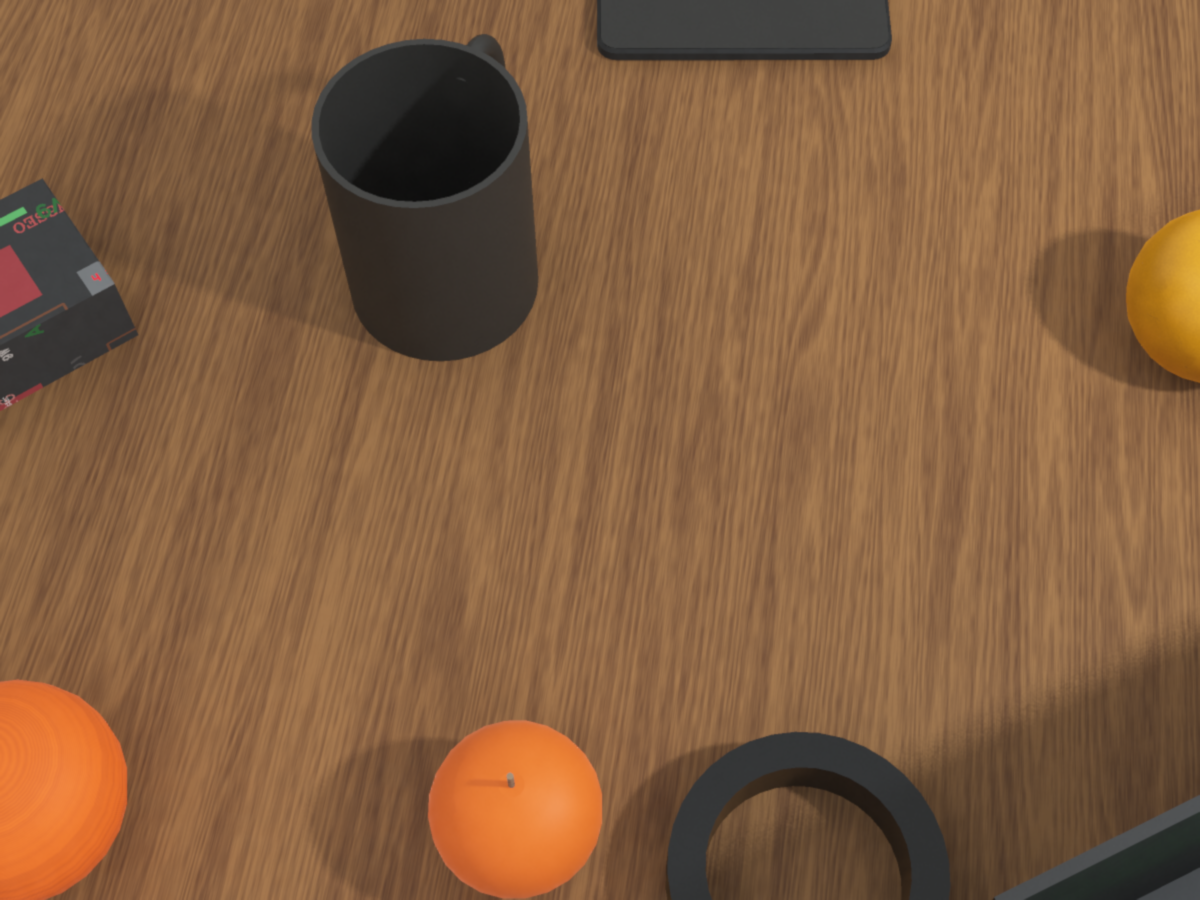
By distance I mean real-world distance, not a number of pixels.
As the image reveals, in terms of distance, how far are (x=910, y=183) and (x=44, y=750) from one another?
0.465 meters

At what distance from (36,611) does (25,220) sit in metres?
0.175

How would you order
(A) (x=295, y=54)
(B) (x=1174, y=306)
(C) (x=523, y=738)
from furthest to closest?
(A) (x=295, y=54) → (B) (x=1174, y=306) → (C) (x=523, y=738)

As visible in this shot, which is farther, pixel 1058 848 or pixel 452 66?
pixel 452 66

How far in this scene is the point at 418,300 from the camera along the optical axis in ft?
2.290

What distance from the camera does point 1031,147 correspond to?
0.797 meters

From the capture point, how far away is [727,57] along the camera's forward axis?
821 millimetres

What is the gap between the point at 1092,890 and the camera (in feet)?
1.702

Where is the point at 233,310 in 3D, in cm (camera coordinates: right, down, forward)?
(-16.8, -6.4, 75.4)

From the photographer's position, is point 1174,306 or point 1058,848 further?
point 1174,306

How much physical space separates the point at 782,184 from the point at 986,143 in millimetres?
103

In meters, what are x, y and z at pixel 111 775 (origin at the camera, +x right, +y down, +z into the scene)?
(-0.178, 0.119, 0.599)

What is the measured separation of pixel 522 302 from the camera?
29.00 inches

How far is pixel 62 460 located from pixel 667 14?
367 mm

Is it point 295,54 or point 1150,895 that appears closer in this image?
point 1150,895

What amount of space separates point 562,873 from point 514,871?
0.76 inches

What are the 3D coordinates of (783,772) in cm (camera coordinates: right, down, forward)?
(7.0, 12.3, 62.8)

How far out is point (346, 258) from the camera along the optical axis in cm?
70.4

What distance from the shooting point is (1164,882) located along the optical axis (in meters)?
0.612

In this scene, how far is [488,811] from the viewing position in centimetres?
58.2

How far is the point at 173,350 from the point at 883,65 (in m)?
0.374

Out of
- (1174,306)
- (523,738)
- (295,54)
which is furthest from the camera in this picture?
(295,54)

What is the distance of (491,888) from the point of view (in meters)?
0.592
